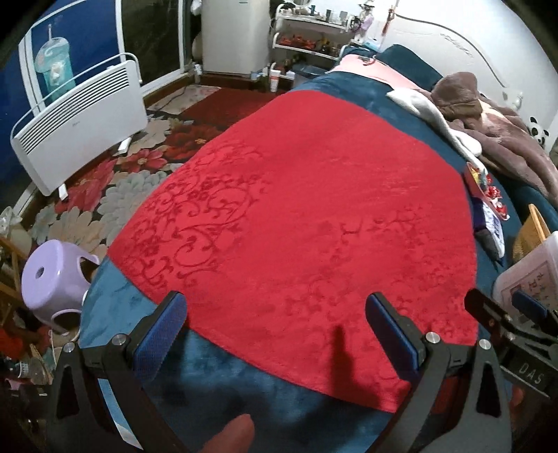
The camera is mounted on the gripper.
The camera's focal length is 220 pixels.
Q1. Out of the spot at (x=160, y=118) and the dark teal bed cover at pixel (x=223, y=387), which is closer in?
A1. the dark teal bed cover at pixel (x=223, y=387)

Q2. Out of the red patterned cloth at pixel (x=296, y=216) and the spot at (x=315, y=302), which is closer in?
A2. the spot at (x=315, y=302)

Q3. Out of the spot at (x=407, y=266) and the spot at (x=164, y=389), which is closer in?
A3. the spot at (x=164, y=389)

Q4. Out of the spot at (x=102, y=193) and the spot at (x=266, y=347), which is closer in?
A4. the spot at (x=266, y=347)

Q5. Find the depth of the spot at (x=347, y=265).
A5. 16.4 centimetres

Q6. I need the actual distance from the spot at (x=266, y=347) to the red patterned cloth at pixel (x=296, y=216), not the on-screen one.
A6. 10.6 centimetres

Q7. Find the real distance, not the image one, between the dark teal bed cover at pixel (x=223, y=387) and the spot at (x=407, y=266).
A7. 18.2 centimetres

